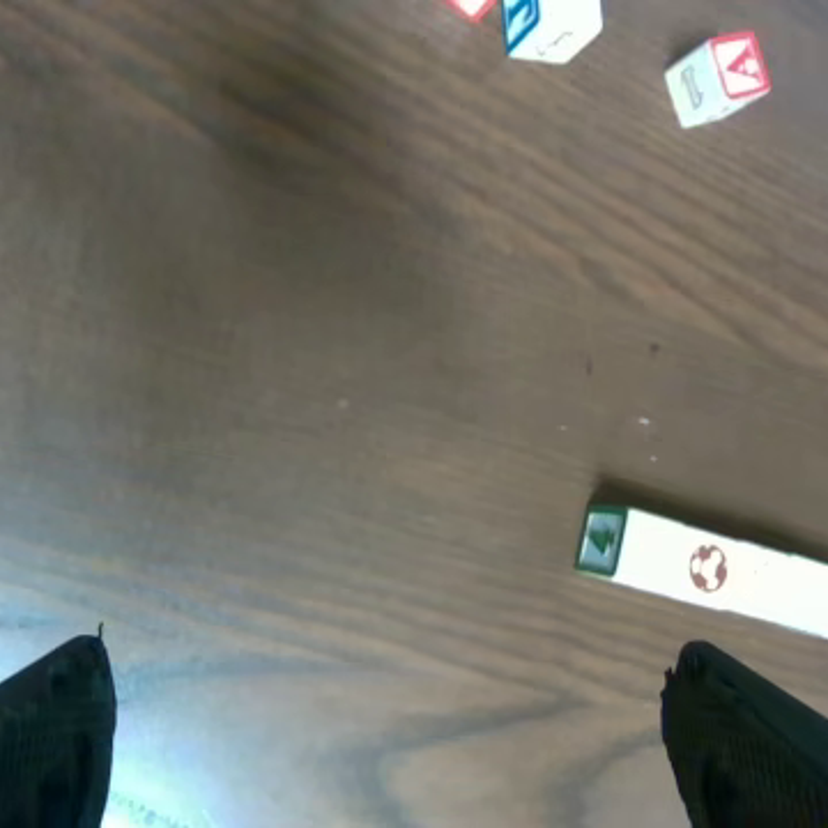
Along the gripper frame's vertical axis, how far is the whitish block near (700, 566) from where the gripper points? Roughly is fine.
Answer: 5 in down.
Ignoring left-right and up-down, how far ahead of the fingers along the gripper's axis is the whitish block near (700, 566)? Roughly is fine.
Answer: Approx. 7 in.
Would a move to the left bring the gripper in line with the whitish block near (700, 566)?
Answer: No
